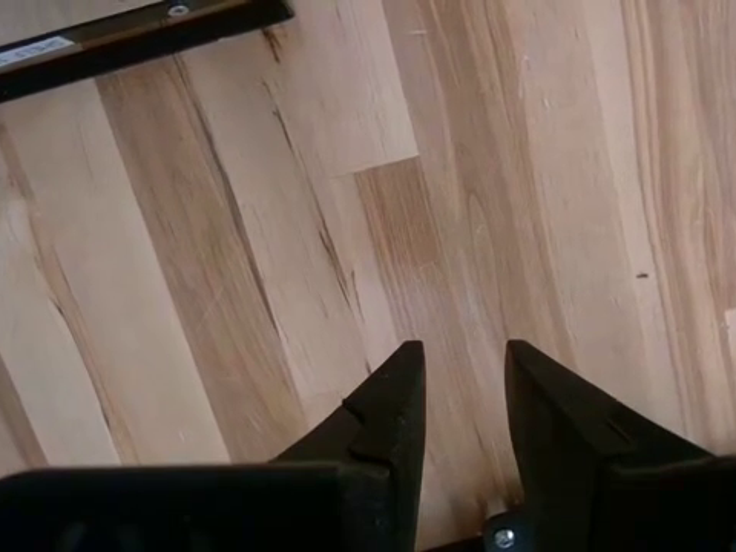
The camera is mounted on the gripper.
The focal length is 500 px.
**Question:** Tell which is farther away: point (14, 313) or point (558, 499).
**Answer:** point (14, 313)

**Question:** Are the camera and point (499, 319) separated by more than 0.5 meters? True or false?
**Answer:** false

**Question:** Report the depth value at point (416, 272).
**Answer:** 0.240 meters

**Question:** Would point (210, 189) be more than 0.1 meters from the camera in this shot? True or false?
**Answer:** true

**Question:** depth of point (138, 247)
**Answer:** 0.247 meters

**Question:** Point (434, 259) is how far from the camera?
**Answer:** 0.239 meters

